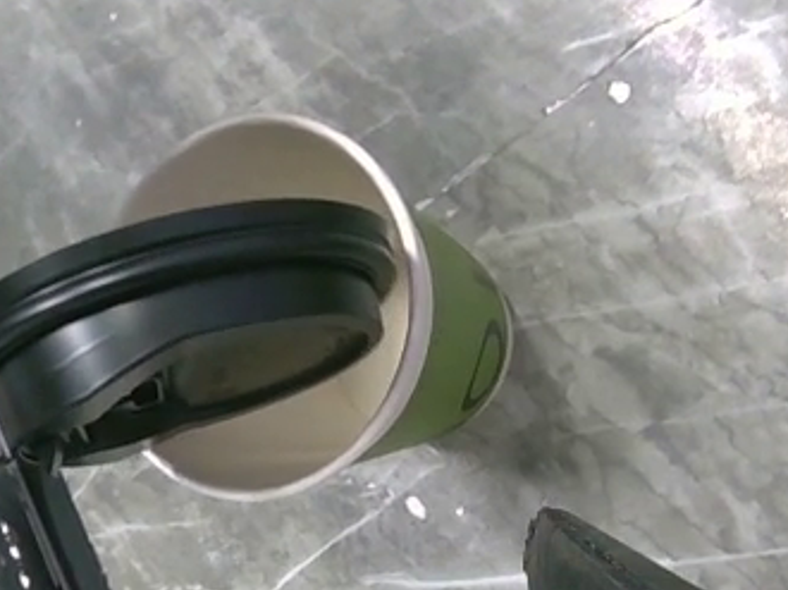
> What lateral correction lines the TCP up with the green paper cup at (435, 369) (centimeters)?
3.8 centimeters right
> What's the approach-axis offset to the green paper cup at (435, 369) from the fingertips (centimeters)?
6.8 centimeters
